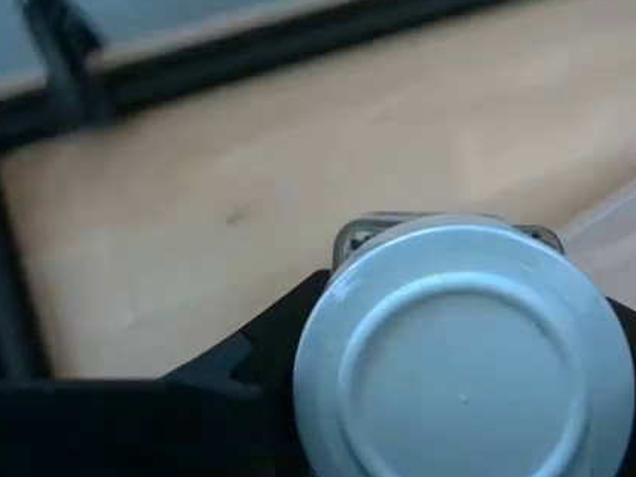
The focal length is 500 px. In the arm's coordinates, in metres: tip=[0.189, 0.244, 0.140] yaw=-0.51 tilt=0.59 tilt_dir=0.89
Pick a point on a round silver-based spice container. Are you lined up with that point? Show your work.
Round silver-based spice container: pixel (462, 350)
Spot straight below the gripper: (423, 296)
Error right in the image ~ -0.004 m
Error up in the image ~ -0.010 m
Image right, in the arm's axes = (cos(yaw), sin(yaw)) = (cos(-0.51), sin(-0.51)) = (0.873, -0.488)
Image up, in the arm's axes = (-sin(yaw), cos(yaw)) = (0.488, 0.873)
Move = error right * image right + error up * image up = -0.004 * (0.873, -0.488) + (-0.010) * (0.488, 0.873) = (-0.008, -0.007) m
New position = tip + move = (0.189, 0.244) + (-0.008, -0.007) = (0.181, 0.237) m
Distance to move = sqrt((-0.008)**2 + (-0.007)**2) = 0.011 m
Lined up (within 0.02 m)? 0.011 < 0.02, so yes
